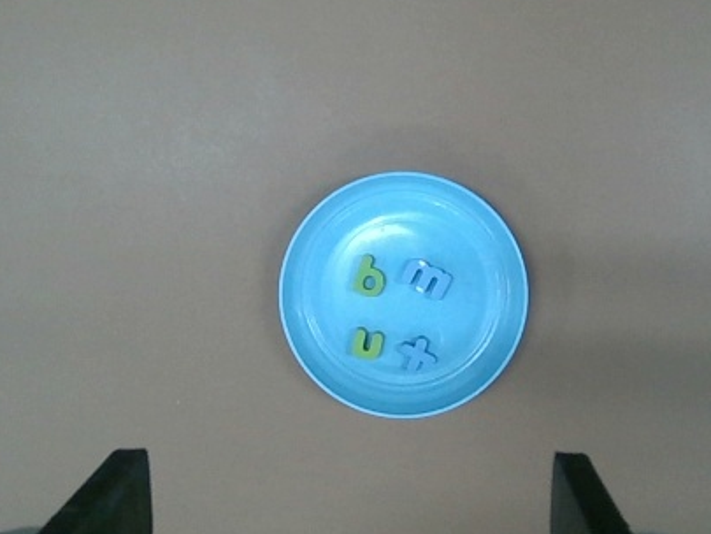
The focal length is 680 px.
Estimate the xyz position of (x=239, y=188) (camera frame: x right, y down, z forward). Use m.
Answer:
(-0.096, -0.066, 0.574)

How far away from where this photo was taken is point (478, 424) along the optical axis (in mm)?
580

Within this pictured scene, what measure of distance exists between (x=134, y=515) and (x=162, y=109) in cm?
47.6

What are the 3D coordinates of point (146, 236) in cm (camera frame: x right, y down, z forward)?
(-17.6, -2.7, 58.6)

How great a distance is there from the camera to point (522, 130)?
550 mm

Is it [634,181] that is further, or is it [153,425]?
[153,425]

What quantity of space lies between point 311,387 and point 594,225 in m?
0.27

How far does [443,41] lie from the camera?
1.796 ft

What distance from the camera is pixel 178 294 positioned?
589 mm

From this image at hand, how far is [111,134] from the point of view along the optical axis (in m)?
0.58

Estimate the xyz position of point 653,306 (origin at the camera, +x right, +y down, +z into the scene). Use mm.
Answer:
(250, 33, 557)

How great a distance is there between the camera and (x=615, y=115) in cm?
54.2

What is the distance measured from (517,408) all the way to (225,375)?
9.83 inches

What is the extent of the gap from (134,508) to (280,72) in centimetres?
46.4

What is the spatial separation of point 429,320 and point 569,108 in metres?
0.21

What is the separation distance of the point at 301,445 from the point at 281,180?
0.23 m

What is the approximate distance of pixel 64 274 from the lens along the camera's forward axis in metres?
0.60

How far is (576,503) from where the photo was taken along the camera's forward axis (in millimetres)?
128

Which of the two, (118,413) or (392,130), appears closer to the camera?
(392,130)

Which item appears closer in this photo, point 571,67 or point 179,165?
point 571,67

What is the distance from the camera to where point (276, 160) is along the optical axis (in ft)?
1.87
